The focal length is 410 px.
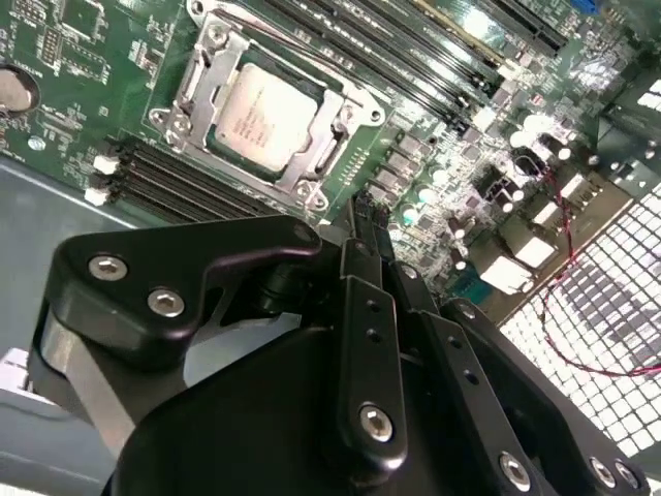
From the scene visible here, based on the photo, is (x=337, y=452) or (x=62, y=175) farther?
(x=62, y=175)

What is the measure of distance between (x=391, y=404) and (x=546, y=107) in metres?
0.189

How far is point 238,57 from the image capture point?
7.31 inches

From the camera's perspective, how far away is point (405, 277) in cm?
12.5

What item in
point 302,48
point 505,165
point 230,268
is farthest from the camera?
point 505,165

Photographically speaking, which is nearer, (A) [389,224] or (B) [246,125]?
(B) [246,125]

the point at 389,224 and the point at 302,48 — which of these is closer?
the point at 302,48

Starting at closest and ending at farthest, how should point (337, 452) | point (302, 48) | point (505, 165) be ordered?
1. point (337, 452)
2. point (302, 48)
3. point (505, 165)

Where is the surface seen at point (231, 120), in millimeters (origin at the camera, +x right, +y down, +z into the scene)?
(-47, -60, 199)

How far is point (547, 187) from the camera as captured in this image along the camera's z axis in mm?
221

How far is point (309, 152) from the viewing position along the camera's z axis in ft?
0.678

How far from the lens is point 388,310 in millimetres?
97

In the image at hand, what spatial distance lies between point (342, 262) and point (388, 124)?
115mm

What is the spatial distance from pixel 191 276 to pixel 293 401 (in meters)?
0.031

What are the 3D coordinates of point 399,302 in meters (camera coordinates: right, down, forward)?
(0.020, 0.016, 0.114)

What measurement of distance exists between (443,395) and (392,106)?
0.153m

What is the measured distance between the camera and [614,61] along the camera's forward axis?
0.190m

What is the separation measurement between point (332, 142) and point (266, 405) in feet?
0.517

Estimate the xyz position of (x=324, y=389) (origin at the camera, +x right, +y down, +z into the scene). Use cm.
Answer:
(-0.1, 2.6, 7.5)

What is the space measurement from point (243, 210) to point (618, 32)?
0.658 ft

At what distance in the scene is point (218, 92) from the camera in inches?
7.62

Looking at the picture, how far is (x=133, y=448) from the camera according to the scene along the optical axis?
5.4 cm

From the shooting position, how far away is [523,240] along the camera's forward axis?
0.737ft
